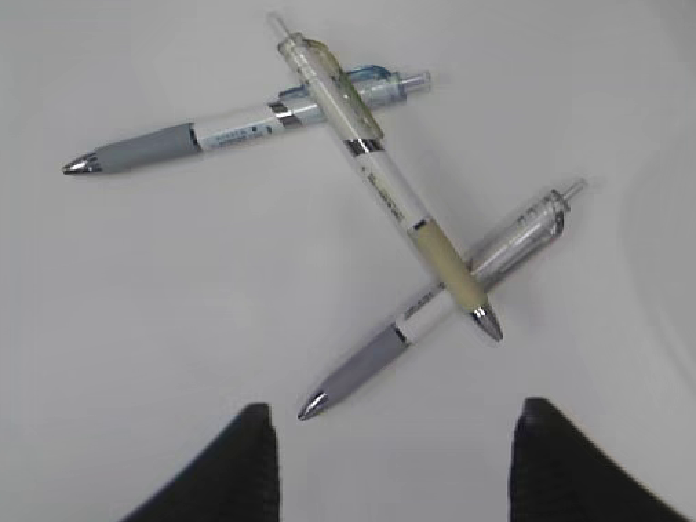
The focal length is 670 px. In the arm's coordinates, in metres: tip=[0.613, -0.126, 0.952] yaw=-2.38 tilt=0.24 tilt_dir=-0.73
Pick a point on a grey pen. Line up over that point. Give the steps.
Grey pen: at (538, 227)
Spot straight below the gripper: (391, 268)
Gap right in the picture ≈ 0.058 m
Gap up in the picture ≈ 0.018 m
Picture right, in the arm's axes = (cos(yaw), sin(yaw)) = (cos(-2.38), sin(-2.38)) = (-0.724, -0.690)
Picture up, in the arm's axes = (-sin(yaw), cos(yaw)) = (0.690, -0.724)
Move = gap right × picture right + gap up × picture up = 0.058 × (-0.724, -0.690) + 0.018 × (0.690, -0.724) = (-0.030, -0.053) m
New position = tip + move = (0.613, -0.126) + (-0.030, -0.053) = (0.583, -0.179) m
Distance to move = √((-0.030)² + (-0.053)²) = 0.061 m
Lined up before moving (within 0.02 m)? 0.061 ≥ 0.02, so no
